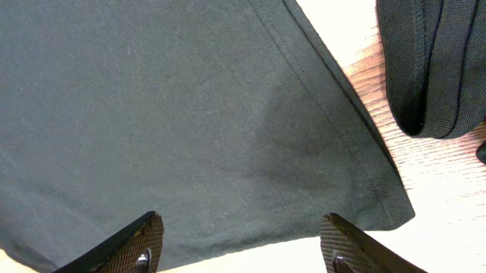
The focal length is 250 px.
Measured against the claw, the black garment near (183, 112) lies left.
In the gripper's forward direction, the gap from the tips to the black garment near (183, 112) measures 13 centimeters.
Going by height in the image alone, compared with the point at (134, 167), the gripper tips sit lower.
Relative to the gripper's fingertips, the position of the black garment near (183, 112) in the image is higher.
